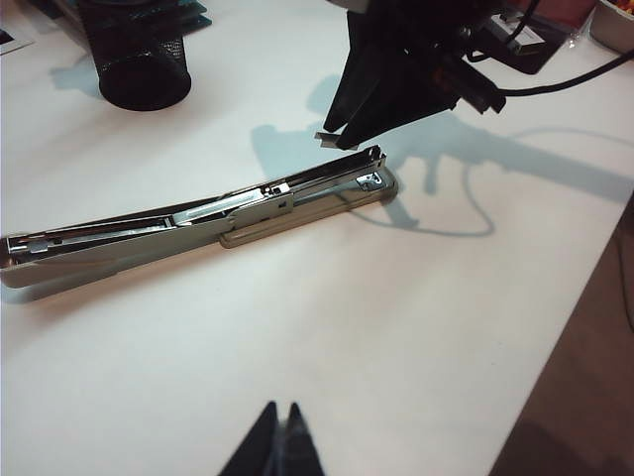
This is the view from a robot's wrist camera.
1. Guess how far the surface at [300, 383] is from the lens.
28.0 cm, roughly.
2. In terms of distance from the camera, by what margin does the surface at [363, 74] exceed the surface at [32, 392]?
That's about 5.5 cm.
3. Tell me the distance between the camera and the surface at [327, 328].
It's roughly 30.4 cm from the lens.
4. How far is the surface at [363, 74] to the surface at [327, 328]?
About 17.7 cm, straight-line.
5. Would you say the surface at [548, 72] or the surface at [210, 417] is farther from the camera?
The surface at [548, 72] is further.
6. Quick one: depth of the surface at [32, 432]?
Somewhere near 24.5 cm.
7. Estimate the real-world distance between the surface at [32, 432] and the surface at [300, 383].
I'd say 15.0 cm.
